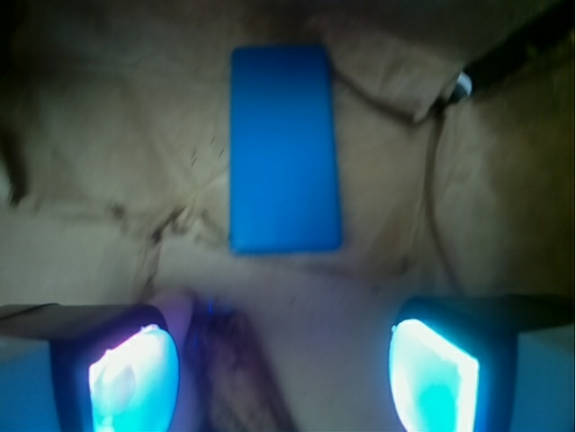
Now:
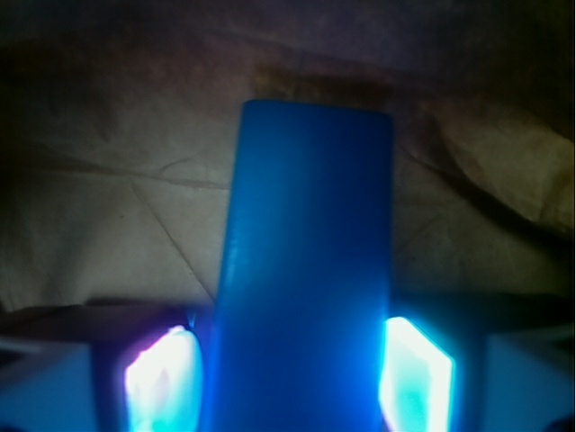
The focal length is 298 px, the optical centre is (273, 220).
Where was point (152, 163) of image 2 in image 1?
[131, 57]
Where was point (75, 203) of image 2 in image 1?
[75, 84]
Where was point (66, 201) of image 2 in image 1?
[69, 82]
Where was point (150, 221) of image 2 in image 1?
[128, 97]
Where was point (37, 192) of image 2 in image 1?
[48, 76]
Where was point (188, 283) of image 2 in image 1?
[153, 138]
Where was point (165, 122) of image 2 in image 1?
[141, 27]
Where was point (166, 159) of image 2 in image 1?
[141, 54]
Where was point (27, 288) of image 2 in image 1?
[40, 137]
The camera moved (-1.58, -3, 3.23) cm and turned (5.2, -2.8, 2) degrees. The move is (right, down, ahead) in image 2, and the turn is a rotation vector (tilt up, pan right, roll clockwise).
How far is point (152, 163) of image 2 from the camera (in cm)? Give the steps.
In image 1: (131, 57)
Lens distortion: too large to triangulate
Depth by eye ≈ 6.8 cm
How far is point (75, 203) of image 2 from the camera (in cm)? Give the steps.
In image 1: (75, 84)
Lens distortion: too large to triangulate
Depth by eye ≈ 6.7 cm
